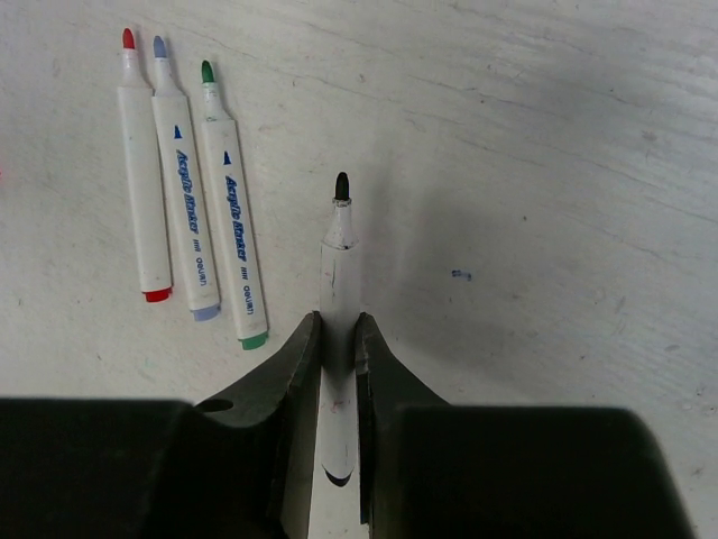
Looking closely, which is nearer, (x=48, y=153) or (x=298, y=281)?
(x=298, y=281)

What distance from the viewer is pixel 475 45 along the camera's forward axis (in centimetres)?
12.4

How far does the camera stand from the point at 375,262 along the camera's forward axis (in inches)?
6.30

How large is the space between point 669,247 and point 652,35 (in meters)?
0.055

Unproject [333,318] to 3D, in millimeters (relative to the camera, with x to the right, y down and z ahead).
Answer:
(-8, 13, 135)

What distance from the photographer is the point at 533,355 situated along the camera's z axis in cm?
14.8

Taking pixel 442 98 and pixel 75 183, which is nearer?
pixel 442 98

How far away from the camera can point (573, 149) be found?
0.404 ft

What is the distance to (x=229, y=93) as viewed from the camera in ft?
0.526

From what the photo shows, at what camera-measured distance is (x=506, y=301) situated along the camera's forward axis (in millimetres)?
145

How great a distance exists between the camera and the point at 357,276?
0.132 metres

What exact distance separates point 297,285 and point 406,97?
8.2cm

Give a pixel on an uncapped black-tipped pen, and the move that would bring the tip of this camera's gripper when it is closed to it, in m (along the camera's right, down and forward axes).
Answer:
(339, 253), offset (0.001, -0.023, -0.023)

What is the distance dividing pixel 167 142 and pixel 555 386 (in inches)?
6.56

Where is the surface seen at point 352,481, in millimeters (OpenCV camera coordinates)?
(-3, 95, 202)

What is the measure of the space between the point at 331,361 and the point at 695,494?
0.413 ft

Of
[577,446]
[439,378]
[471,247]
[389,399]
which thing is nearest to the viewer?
[577,446]

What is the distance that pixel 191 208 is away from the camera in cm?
17.7
